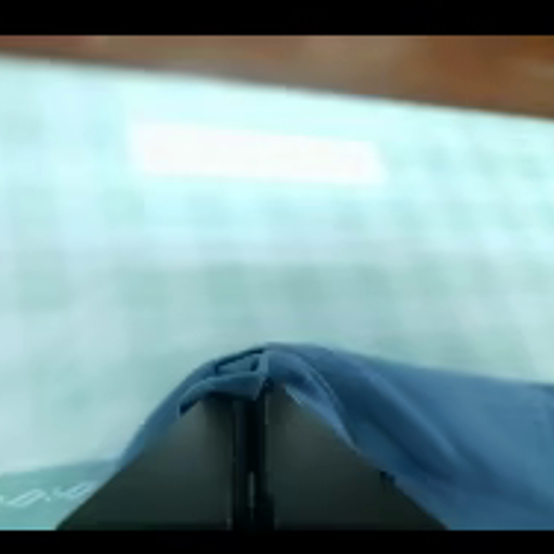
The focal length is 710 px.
[request] From this vantage point, how far off is the spot at [148, 113]? (Unit: cm) Just the number.
[reply] 67.5
[request] which is nearer, the spot at [195, 181] or the spot at [355, 104]
[reply] spot at [195, 181]
[request] What's the straight distance from the spot at [496, 184] over to the spot at [51, 366]? (Unit: cm) Just the number.
[reply] 57.6
[request] Quick one: depth of the spot at [496, 184]? (Unit: cm) Just the number.
[reply] 85.7
[request] What's the z-distance of the spot at [51, 366] from the camera? (Unit: cm) Just the number.
[reply] 51.5
[request] I'm wondering how far the spot at [387, 54] is from the spot at [195, 181]. (Unit: cm) Just the number.
[reply] 36.0
[request] Let me know the depth of the spot at [110, 154]. (Unit: cm) Just the number.
[reply] 63.3
